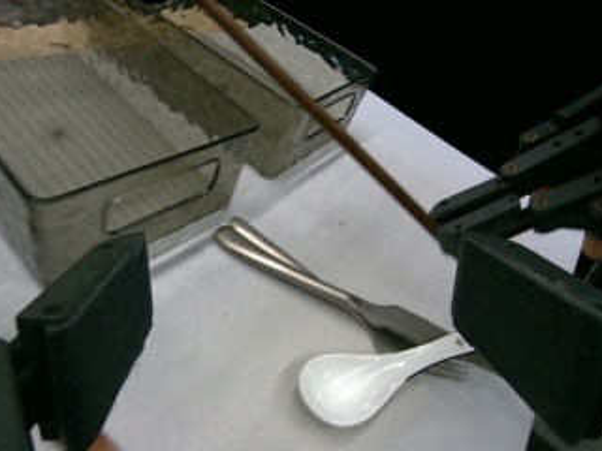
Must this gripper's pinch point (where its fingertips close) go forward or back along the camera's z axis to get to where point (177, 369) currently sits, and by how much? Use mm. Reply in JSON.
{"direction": "forward", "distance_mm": 109}

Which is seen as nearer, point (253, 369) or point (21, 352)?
point (21, 352)

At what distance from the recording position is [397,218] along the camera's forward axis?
15.39 inches

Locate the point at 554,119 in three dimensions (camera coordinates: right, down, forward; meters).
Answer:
(0.128, -0.054, 0.216)

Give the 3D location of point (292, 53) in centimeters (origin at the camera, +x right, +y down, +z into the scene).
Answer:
(-1.0, -19.3, 45.7)

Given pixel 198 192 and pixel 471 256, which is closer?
pixel 471 256

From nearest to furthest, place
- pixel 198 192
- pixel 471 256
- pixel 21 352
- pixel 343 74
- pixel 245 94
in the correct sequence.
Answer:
pixel 21 352 → pixel 471 256 → pixel 198 192 → pixel 245 94 → pixel 343 74

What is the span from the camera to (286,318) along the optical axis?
273 millimetres

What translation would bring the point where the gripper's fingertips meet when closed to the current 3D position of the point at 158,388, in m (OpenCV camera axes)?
(-0.077, 0.080, 0.099)

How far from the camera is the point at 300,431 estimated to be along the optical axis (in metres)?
0.226

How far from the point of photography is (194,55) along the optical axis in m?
0.335

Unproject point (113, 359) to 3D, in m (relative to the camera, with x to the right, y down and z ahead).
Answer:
(-0.037, 0.026, 0.077)

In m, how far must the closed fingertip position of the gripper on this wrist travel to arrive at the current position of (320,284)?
0.175

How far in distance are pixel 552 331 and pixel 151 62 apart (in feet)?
1.087

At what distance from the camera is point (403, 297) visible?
0.325m

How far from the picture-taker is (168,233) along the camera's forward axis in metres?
0.277

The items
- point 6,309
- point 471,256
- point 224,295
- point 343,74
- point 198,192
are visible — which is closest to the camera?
point 471,256

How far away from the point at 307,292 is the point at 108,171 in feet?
0.572

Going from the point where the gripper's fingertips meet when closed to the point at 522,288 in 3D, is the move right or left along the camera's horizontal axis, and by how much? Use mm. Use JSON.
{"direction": "right", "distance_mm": 40}

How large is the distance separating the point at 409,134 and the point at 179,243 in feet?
1.121

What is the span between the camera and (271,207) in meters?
0.339

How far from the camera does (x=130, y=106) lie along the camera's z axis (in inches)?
14.21

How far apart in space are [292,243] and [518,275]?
0.245 meters

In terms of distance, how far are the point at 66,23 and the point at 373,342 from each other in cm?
39.6

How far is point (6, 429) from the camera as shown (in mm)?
46

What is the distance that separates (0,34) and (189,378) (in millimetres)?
347

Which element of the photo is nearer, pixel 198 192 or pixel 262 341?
pixel 262 341
